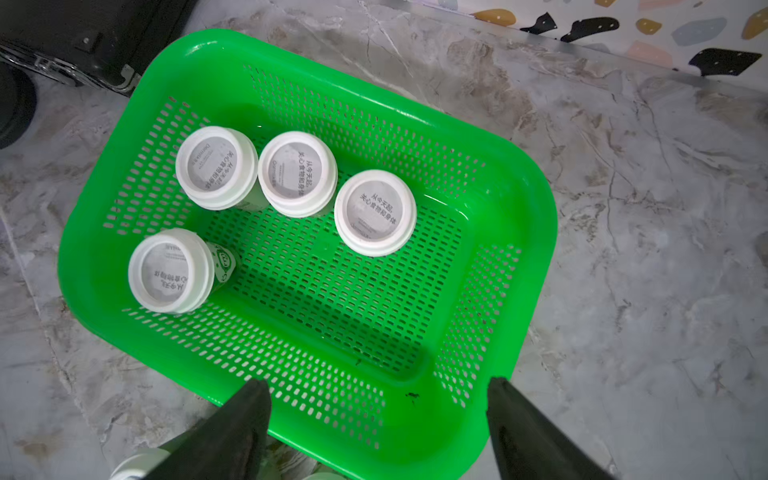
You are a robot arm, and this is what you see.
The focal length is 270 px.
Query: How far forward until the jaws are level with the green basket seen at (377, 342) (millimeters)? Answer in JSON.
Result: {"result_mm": 153}
